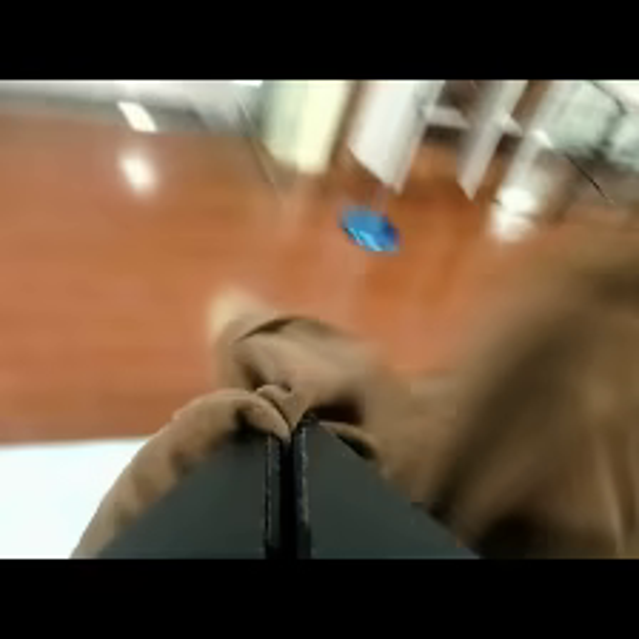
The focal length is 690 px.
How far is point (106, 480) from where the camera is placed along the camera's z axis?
0.76 metres

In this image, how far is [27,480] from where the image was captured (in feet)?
2.41

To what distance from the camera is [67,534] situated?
703 mm
